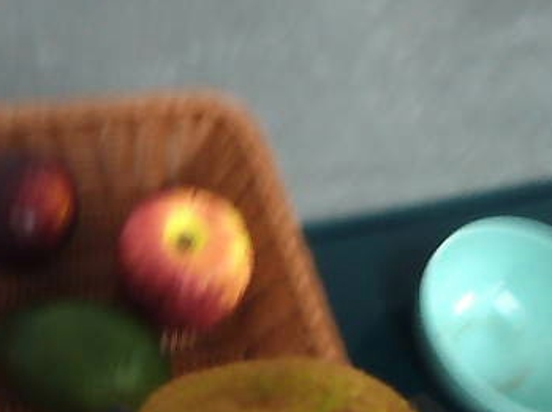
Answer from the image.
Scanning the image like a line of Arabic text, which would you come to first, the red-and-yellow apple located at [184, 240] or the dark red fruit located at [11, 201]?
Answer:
the red-and-yellow apple
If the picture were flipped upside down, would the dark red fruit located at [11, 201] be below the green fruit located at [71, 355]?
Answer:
yes
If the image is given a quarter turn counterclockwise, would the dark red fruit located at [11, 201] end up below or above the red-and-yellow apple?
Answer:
below
